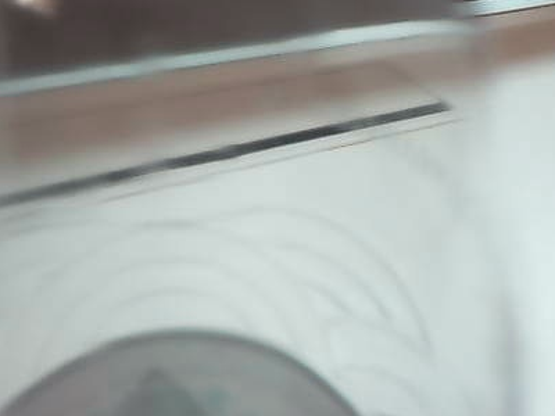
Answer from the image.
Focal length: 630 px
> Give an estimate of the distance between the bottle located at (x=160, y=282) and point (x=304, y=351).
Roughly 7.8 cm.
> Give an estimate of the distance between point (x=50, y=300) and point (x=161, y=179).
Roughly 10.7 cm.
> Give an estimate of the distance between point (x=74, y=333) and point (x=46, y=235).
Roughly 6.9 cm.
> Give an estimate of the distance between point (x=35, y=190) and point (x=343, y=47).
Roughly 30.9 cm.
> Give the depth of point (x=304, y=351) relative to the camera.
Roughly 26.9 cm.
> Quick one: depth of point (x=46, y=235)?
Roughly 32.1 cm.
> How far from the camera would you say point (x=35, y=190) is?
Roughly 35.1 cm.
